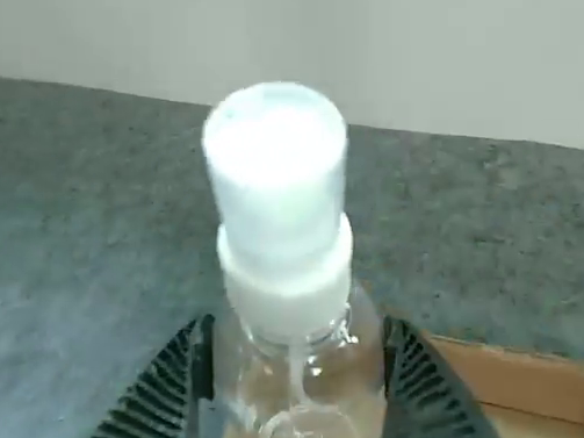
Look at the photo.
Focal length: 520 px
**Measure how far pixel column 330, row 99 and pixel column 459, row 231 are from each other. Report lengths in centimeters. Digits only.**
11.4

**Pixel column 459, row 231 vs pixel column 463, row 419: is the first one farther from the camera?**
Yes.

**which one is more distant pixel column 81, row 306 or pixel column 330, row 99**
pixel column 330, row 99

